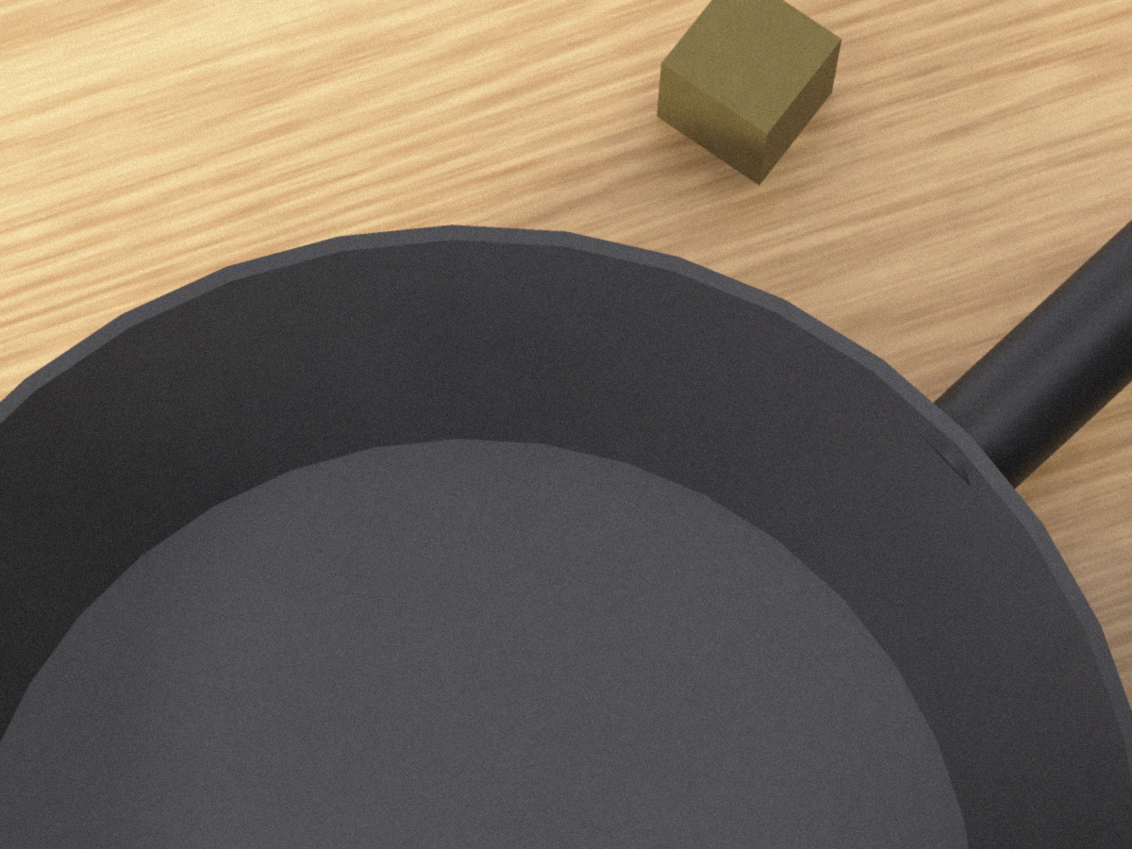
Judge whether the surface at [931, 794] lies more than 0.9 m away from the camera. Reply YES or NO.
NO.
Between the surface at [176, 790] and the cube seen at [748, 81], what's the distance?
Approximately 0.172 m.
Compute the depth of the surface at [852, 647] in camera coordinates.
Approximately 0.714 m.
Work out how far the cube seen at [748, 81] is from the camera's viewpoint.
Approximately 0.730 m.
Please tell me the depth of the surface at [529, 606] as seen from the camera.
Approximately 0.716 m.
Please tell me the depth of the surface at [484, 725] as seen from the camera.
Approximately 0.708 m.
Tell me the distance between the camera and the surface at [84, 496].
Approximately 0.703 m.
